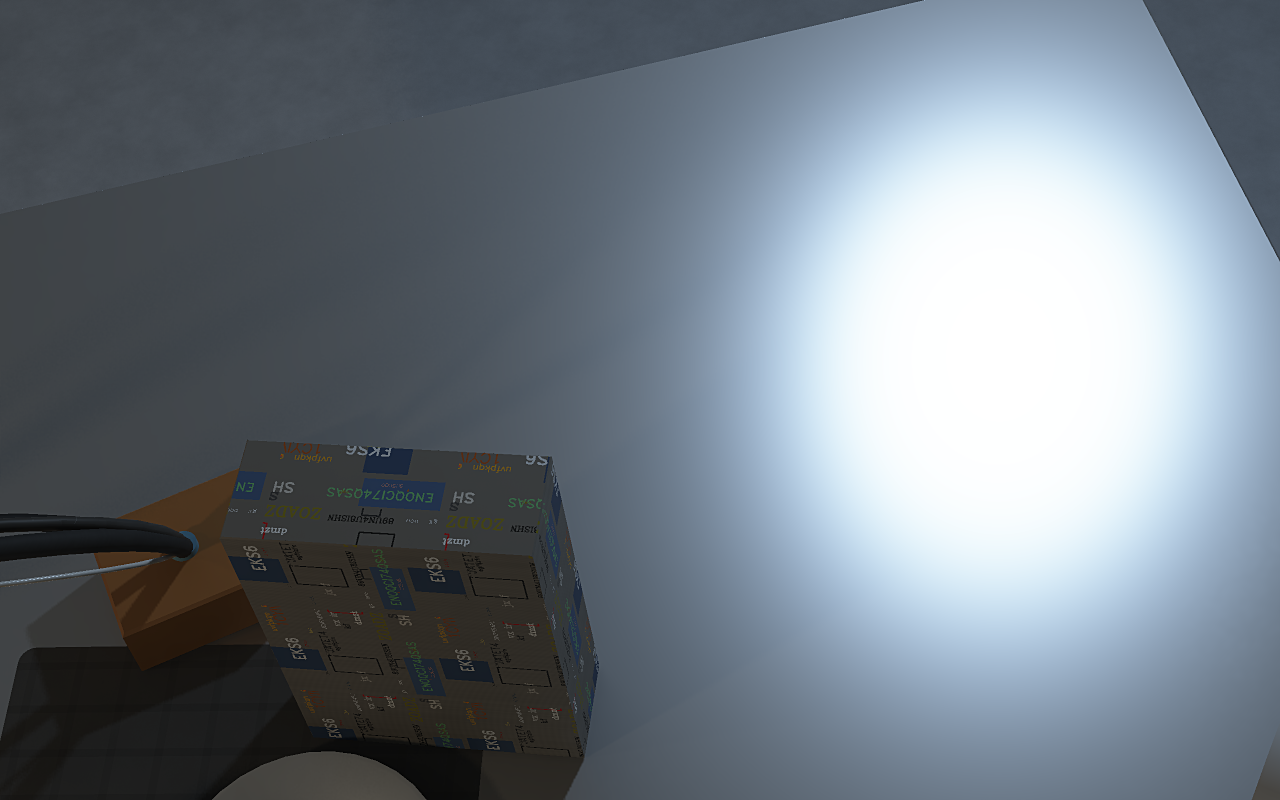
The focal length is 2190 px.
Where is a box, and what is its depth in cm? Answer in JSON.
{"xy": [417, 594], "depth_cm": 114.6}
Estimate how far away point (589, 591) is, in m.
1.347
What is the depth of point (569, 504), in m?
1.386
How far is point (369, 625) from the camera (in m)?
1.181
